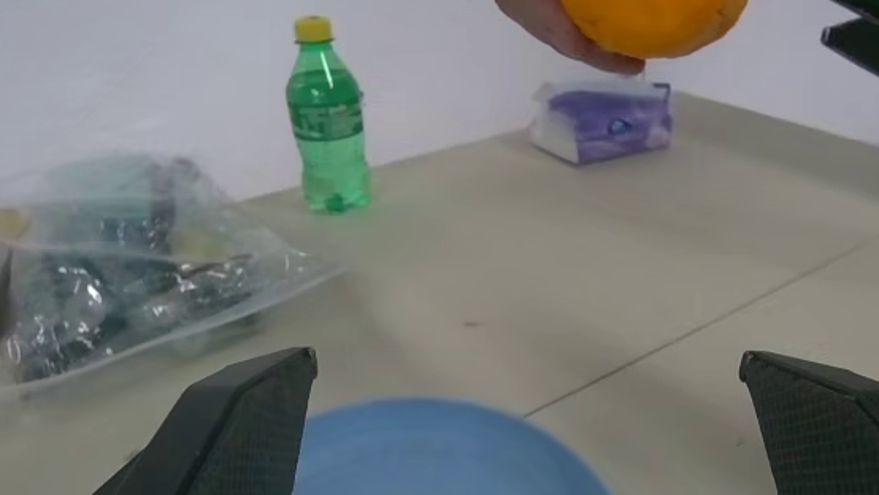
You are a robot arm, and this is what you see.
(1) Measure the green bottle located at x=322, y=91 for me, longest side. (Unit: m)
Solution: approx. 0.166 m
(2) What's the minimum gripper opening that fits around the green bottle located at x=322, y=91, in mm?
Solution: approx. 60 mm
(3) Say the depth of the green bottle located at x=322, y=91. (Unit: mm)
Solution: approx. 532 mm
